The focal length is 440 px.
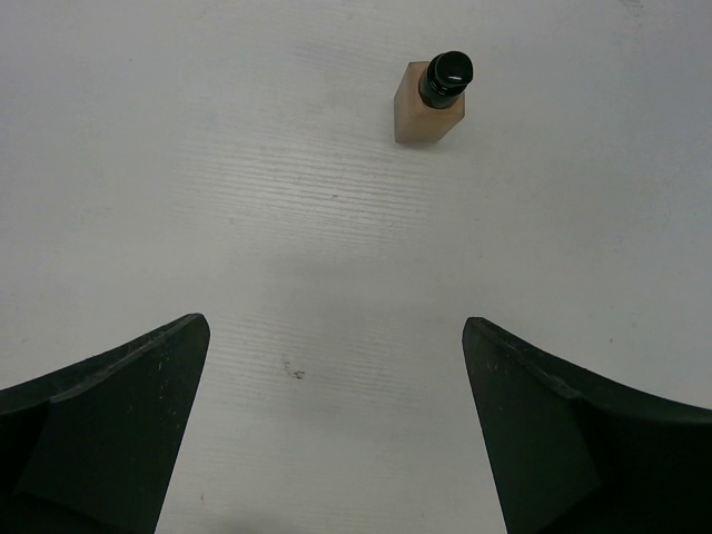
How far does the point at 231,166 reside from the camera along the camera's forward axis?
30.0 cm

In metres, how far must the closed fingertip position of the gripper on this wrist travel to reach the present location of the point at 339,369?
0.172

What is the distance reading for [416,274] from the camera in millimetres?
311

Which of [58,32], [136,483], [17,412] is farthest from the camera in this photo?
[58,32]

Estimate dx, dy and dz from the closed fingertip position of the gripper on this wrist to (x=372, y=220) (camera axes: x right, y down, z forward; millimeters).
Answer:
(20, -54, 157)

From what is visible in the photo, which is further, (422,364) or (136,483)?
(422,364)

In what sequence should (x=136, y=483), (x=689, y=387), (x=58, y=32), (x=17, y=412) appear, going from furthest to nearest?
(x=689, y=387) > (x=58, y=32) > (x=136, y=483) > (x=17, y=412)

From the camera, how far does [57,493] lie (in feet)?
0.245

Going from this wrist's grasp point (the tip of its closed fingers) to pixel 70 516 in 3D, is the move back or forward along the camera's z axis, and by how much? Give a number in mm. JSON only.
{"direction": "back", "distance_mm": 70}

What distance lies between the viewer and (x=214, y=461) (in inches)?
12.40

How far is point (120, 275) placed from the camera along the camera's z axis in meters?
0.302

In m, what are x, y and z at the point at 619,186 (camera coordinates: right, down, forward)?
(0.194, -0.064, 0.311)

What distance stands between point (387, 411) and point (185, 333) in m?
0.218

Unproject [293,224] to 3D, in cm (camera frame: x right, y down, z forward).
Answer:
(-4.1, -3.5, 30.4)

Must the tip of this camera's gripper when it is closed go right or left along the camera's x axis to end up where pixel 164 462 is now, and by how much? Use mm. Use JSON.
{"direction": "left", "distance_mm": 45}

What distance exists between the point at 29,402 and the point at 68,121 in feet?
0.947

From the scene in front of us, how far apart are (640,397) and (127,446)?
10.6cm

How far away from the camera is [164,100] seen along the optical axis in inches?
11.59

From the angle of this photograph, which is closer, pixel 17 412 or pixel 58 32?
pixel 17 412

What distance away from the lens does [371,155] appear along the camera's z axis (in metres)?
0.303

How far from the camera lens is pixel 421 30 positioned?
298 mm

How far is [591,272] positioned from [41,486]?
0.335 m

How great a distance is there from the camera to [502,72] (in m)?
0.302

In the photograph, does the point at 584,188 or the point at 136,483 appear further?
the point at 584,188

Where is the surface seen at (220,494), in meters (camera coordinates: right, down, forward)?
(-0.096, 0.162, 0.317)

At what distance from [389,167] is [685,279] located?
9.27 inches

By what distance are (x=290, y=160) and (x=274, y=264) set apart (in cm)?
7.3
